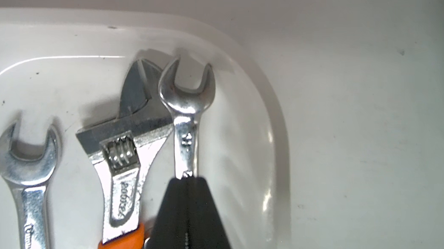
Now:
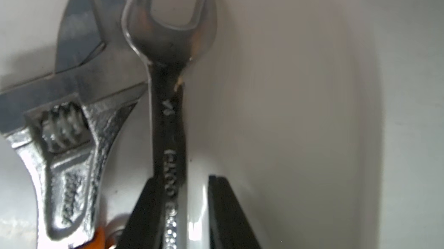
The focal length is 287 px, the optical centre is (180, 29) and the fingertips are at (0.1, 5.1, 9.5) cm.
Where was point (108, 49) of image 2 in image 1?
[149, 103]
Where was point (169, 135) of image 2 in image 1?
[186, 160]
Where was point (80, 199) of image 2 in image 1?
[129, 200]
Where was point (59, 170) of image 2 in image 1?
[118, 180]
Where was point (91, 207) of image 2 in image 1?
[136, 207]
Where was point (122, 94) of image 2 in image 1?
[157, 132]
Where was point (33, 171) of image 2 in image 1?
[103, 179]
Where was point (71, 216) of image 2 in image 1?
[124, 212]
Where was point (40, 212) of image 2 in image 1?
[105, 207]
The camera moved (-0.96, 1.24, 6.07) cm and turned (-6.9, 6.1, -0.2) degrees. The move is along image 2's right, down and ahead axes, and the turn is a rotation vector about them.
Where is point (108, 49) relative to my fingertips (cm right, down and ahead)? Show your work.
In image 1: (149, 103)
Lens distortion: small, but non-square pixels can throw off triangulation
Depth by eye: about 9.8 cm
Right of the camera = (x - centre x) * depth / focal length = (108 - 180) * 9.8 / 287 = -2.5 cm
Down from the camera = (y - centre y) * depth / focal length = (49 - 29) * 9.8 / 287 = 0.7 cm
From the fingertips = (right, down, depth) - fingertips = (-2.5, 0.7, 9.8) - (0.1, 5.1, 9.5) = (-2.6, -4.4, 0.3) cm
Would closing now pinch that exact spot? no
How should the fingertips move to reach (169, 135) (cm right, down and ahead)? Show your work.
In image 1: (186, 160)
Lens distortion: small, but non-square pixels can throw off triangulation
Depth by eye: about 10.0 cm
Right of the camera: about -0.4 cm
Down from the camera: about 3.4 cm
From the fingertips = (right, down, depth) - fingertips = (-0.4, 3.4, 10.0) - (0.1, 5.1, 9.5) = (-0.5, -1.7, 0.5) cm
Would closing now pinch that exact spot? maybe
